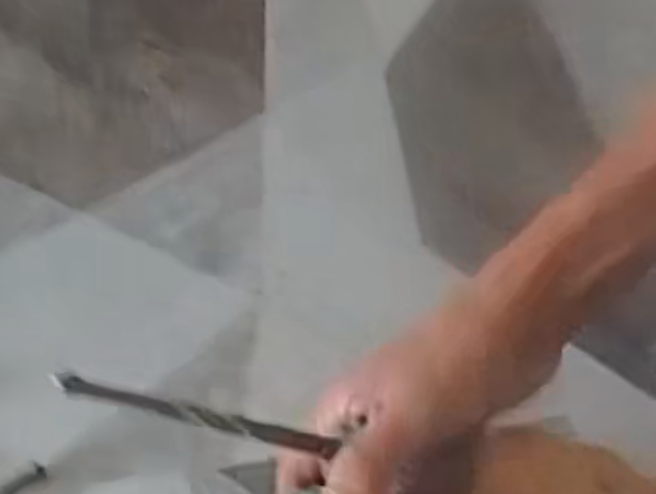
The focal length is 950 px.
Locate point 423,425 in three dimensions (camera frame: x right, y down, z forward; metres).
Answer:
(0.037, 0.070, 0.375)

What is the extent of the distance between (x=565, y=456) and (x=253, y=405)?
171 millimetres

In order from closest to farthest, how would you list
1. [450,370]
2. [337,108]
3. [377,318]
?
1. [450,370]
2. [377,318]
3. [337,108]

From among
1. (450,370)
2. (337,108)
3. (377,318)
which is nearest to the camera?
(450,370)

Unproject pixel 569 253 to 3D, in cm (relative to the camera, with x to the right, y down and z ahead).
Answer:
(9.7, 0.3, 38.4)

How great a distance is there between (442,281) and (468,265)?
0.020 meters

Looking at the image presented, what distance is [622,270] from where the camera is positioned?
1.303ft

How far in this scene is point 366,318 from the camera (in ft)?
1.802

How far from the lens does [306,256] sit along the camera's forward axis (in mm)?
563

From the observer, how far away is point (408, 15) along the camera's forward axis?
0.639m

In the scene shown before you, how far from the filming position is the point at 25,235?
1.823 feet

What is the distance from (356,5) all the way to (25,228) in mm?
265

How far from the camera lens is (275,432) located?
0.384 meters

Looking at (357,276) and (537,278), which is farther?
(357,276)

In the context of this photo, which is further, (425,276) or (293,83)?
(293,83)

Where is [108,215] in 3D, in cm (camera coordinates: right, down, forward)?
(-13.1, -1.9, 56.2)

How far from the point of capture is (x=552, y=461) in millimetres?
423

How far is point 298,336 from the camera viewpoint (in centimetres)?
54.0

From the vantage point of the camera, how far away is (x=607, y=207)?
1.248ft

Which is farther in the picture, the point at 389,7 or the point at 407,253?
the point at 389,7

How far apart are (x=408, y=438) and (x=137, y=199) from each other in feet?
0.873

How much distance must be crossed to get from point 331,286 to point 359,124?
0.119 metres

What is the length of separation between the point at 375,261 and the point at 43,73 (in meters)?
0.243
